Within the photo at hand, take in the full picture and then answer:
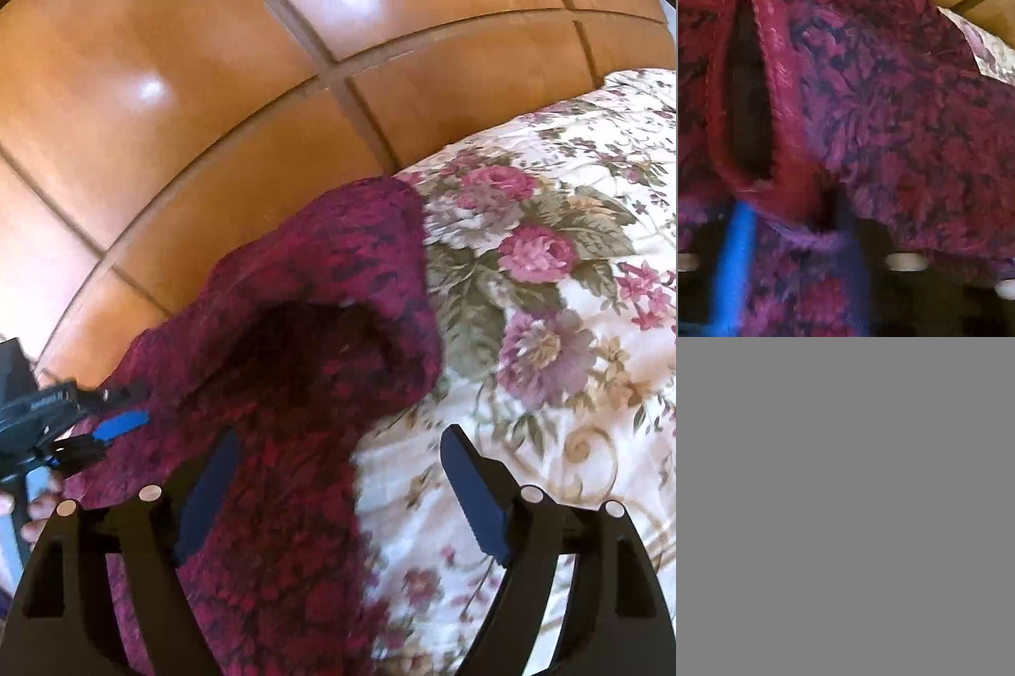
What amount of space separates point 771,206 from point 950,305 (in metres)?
0.062

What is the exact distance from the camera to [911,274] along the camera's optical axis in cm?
8.5

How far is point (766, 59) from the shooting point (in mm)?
116

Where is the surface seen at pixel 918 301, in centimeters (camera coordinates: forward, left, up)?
(7.7, -1.6, -3.0)

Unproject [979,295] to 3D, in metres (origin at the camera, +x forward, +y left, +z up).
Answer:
(0.078, -0.031, -0.030)

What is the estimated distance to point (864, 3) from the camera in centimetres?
20.0

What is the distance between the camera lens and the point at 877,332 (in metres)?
0.076

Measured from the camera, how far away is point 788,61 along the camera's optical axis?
0.118 metres

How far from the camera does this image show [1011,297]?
75 mm

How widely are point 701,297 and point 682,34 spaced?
0.332 feet

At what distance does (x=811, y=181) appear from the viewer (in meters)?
0.122

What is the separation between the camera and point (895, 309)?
7.7cm

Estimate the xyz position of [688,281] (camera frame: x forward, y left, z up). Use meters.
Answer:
(0.074, 0.034, -0.026)

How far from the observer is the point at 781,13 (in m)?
0.120
